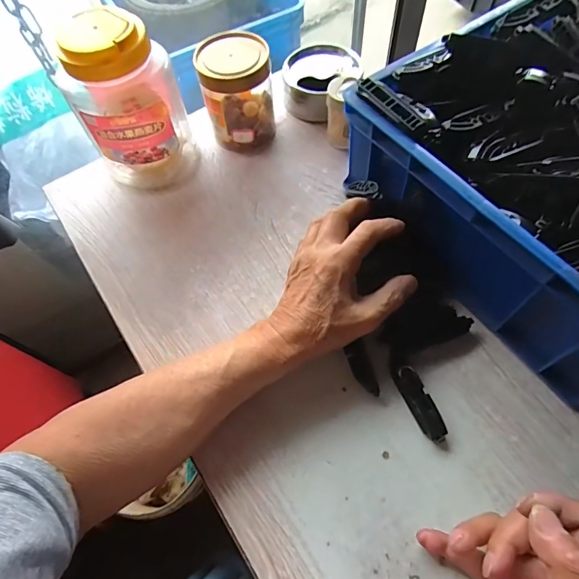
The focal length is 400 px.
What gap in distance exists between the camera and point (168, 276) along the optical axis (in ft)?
1.451

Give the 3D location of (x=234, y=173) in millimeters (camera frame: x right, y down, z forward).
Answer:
(-71, -148, 508)

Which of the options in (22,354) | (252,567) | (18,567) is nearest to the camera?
(18,567)

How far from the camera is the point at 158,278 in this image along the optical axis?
44.1 cm

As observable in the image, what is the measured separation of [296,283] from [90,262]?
0.251m

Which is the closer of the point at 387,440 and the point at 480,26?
the point at 387,440

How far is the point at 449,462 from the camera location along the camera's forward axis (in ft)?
1.111

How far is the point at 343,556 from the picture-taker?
31.1 cm

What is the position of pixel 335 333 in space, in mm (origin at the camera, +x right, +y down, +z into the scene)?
(39, 37, 336)

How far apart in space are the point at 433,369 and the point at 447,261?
0.341ft

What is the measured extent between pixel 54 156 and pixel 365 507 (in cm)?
100.9

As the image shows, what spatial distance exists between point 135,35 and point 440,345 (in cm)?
41.7

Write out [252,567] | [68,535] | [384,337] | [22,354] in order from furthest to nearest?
[22,354] → [384,337] → [252,567] → [68,535]

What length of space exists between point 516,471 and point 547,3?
1.414 feet

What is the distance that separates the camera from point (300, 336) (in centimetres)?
33.5

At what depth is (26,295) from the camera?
2.892 feet

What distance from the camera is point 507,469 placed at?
1.087ft

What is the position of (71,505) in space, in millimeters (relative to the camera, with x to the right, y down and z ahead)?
(-150, 148, 273)

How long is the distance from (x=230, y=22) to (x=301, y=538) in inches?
44.15

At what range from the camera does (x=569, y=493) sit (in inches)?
12.66

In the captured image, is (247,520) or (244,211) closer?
(247,520)

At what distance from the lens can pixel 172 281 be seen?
1.438 ft

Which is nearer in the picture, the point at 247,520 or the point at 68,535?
the point at 68,535
